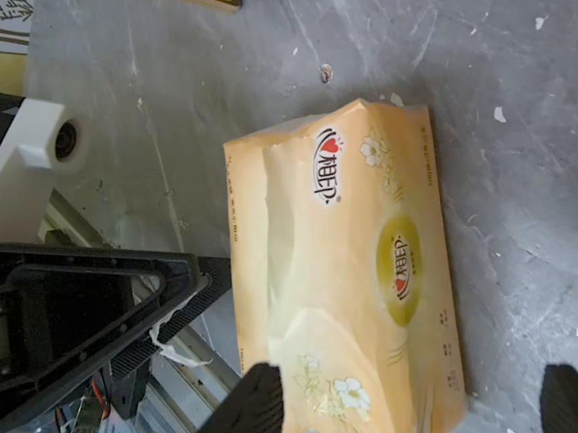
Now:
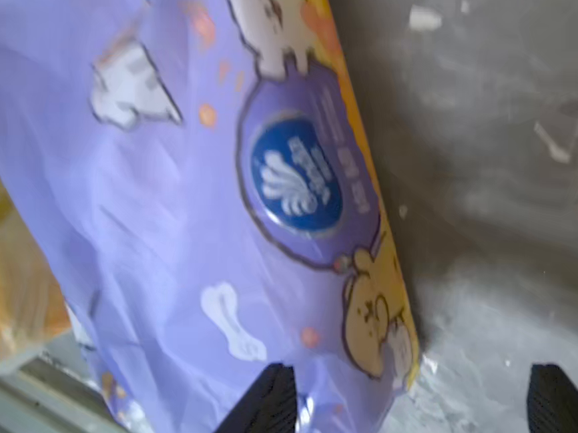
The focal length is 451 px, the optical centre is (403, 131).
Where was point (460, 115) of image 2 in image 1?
out of view
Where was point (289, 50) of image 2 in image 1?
moved
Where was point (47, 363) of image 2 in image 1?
hidden
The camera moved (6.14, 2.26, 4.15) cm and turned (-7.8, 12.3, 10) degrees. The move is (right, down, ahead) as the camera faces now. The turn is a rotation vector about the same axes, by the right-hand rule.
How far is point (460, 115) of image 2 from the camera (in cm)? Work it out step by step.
Same point in image 1: out of view, so can't triangulate
Estimated depth ≈ 12.8 cm
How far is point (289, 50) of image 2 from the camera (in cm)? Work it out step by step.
Same point in image 1: it moved, so can't triangulate
Estimated depth ≈ 10.6 cm
